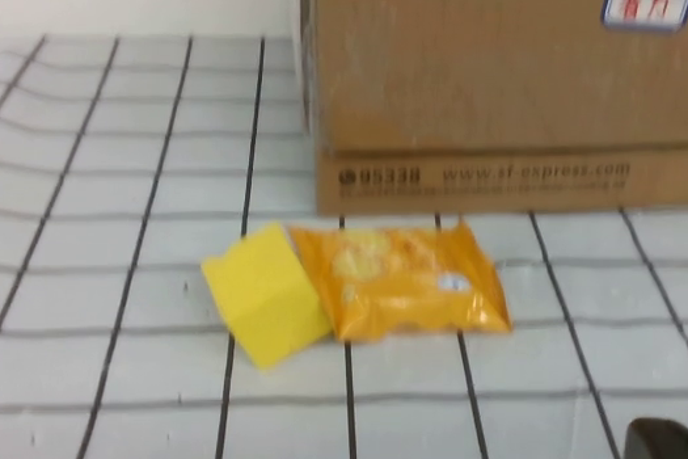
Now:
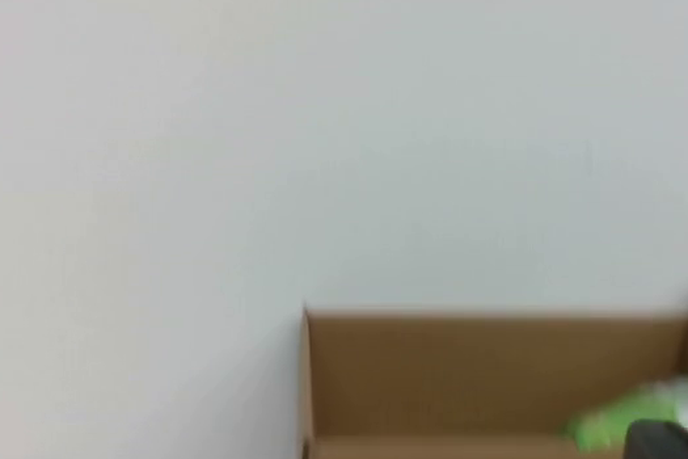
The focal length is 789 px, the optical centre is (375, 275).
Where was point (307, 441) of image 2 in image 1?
out of view
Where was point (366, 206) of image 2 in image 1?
out of view
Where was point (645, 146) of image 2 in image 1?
out of view
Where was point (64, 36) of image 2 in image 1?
out of view
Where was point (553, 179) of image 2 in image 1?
out of view
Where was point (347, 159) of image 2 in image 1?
out of view
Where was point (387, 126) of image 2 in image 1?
out of view
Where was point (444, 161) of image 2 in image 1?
out of view
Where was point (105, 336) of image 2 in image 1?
out of view
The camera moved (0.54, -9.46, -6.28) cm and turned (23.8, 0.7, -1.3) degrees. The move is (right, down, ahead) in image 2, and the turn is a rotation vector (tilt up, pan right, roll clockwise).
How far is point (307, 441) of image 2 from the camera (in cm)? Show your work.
Match in image 1: out of view, so can't triangulate
Estimated depth ≈ 39.6 cm
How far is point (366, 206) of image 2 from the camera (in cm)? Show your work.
Match in image 1: out of view, so can't triangulate
Estimated depth ≈ 58.5 cm
